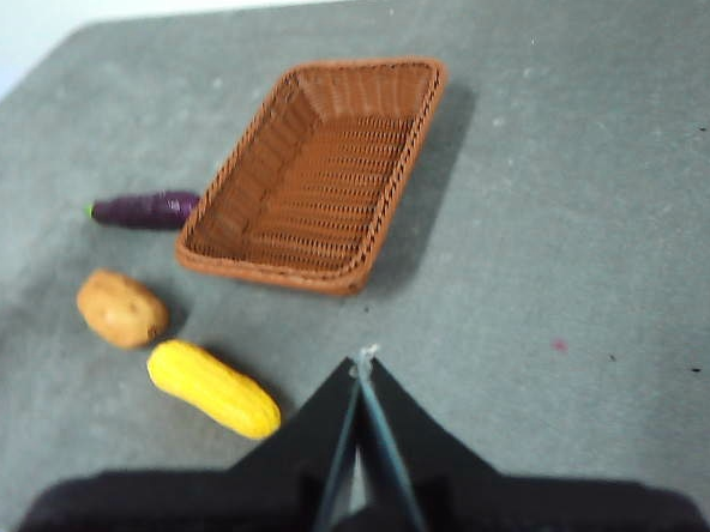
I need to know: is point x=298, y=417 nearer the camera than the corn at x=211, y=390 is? Yes.
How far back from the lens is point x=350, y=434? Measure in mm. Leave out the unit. 101
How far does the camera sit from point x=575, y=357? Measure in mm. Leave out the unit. 393
